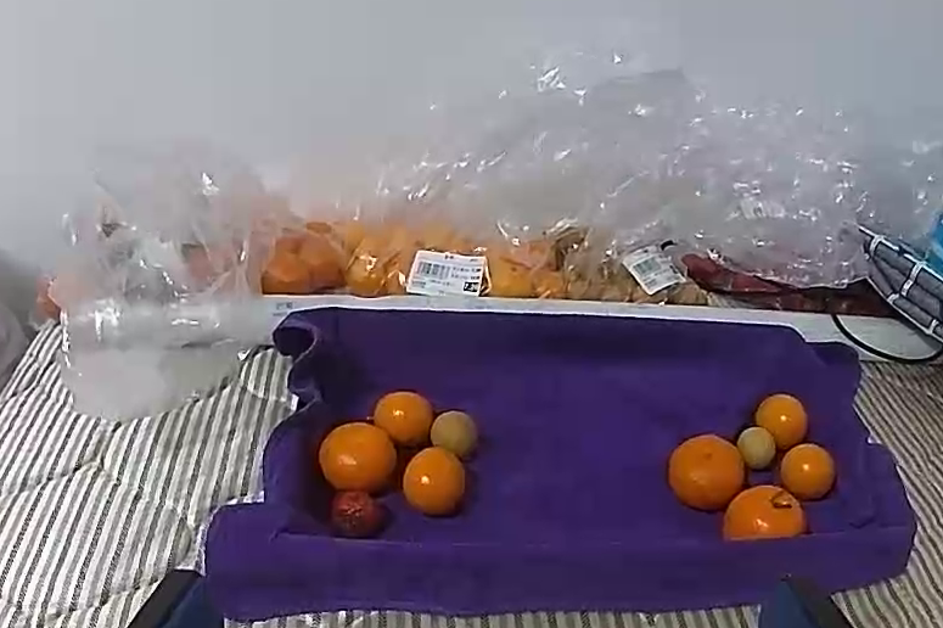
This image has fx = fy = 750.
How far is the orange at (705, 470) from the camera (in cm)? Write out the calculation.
True span ≈ 4.1 cm
Edges: (678, 498), (733, 444)
Span in pixels = √((733 - 678)² + (498 - 444)²) = 77 px
Distance from the camera = focal length × true span / span in pixels = 750 × 4.1 / 77 = 39.9 cm
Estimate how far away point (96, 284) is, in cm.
41.3
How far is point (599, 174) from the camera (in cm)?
59.6
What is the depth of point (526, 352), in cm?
49.5
